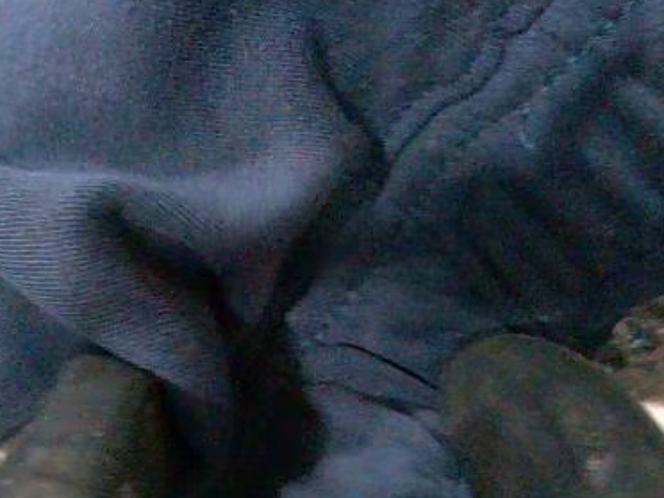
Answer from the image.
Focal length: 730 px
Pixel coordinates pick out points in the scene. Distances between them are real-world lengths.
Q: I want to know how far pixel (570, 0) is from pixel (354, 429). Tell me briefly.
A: Straight line: 6.0 cm.
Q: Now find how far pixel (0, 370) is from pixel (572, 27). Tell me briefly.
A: Best guess: 8.2 cm.
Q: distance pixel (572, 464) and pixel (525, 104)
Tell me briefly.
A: About 4.2 cm, straight-line.
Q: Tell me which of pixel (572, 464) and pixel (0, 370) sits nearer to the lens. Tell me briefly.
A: Closer: pixel (572, 464)
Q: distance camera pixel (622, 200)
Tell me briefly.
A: 9.0 cm, roughly.
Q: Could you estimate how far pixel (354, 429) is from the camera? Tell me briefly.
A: 10.0 cm from the camera.
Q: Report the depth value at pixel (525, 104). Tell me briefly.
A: About 8.6 cm.
